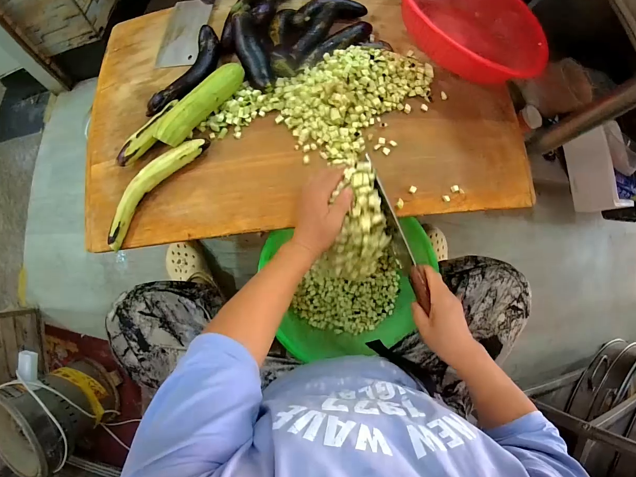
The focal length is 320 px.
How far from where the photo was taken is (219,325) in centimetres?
35.5

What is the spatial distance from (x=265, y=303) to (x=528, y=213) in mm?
960

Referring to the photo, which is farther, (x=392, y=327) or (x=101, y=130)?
(x=392, y=327)

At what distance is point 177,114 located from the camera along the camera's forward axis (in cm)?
43.1

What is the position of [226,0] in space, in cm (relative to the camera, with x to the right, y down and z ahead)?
(-19.7, -51.3, 52.9)

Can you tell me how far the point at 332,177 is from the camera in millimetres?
439

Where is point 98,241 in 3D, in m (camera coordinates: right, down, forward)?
(-0.378, 0.003, 0.460)

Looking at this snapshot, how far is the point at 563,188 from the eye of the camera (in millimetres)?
836

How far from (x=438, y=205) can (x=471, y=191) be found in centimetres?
8.0

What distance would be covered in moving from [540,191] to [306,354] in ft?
2.912

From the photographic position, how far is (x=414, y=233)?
25.75 inches

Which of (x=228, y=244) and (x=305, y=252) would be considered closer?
(x=305, y=252)

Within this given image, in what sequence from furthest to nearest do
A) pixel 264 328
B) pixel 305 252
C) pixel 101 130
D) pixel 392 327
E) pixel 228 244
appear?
pixel 228 244 → pixel 392 327 → pixel 101 130 → pixel 305 252 → pixel 264 328

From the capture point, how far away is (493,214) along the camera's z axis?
915 millimetres

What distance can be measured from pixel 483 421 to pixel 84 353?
1.019m

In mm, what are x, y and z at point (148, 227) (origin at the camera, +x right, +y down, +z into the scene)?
(-279, -21, 477)

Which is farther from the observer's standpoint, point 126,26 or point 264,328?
point 126,26

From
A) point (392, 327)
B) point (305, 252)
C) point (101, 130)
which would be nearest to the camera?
point (305, 252)

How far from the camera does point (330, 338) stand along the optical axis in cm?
66.5

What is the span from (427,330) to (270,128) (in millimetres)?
398

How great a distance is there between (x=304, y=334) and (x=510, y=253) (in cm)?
72.9

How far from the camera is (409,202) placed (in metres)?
0.521

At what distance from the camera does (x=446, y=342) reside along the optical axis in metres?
0.378
